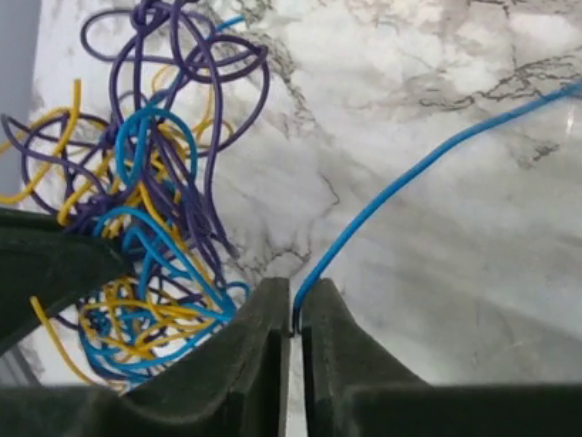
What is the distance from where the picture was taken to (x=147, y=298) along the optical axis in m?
0.176

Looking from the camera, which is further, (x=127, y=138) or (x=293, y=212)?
(x=293, y=212)

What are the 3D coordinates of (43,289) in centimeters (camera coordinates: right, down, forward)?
(-7.3, 2.1, 16.8)

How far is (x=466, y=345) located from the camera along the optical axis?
0.573 ft

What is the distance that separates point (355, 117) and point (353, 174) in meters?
0.022

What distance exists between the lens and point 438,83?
0.602ft

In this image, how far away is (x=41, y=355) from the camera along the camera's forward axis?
479mm

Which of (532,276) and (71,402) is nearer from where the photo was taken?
(71,402)

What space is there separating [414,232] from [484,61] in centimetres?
6.0

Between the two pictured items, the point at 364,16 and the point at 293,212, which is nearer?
the point at 364,16

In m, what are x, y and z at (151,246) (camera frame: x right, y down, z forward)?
(-0.040, 0.008, 0.165)

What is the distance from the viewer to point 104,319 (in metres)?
0.189

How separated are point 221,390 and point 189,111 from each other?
24.5 centimetres

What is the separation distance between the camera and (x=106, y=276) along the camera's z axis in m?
0.173

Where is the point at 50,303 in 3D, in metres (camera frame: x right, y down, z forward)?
(-0.072, 0.026, 0.170)

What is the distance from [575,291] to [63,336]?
1.272 ft

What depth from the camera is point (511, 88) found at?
0.538ft

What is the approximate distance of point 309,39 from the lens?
0.233 m

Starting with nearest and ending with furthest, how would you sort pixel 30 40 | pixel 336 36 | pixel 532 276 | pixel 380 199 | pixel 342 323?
pixel 342 323 < pixel 532 276 < pixel 380 199 < pixel 336 36 < pixel 30 40

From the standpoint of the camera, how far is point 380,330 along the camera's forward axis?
20.1 cm

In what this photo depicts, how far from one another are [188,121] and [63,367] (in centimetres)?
24.8

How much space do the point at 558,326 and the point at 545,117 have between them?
60mm

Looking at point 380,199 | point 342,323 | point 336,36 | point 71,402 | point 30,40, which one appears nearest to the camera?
point 71,402
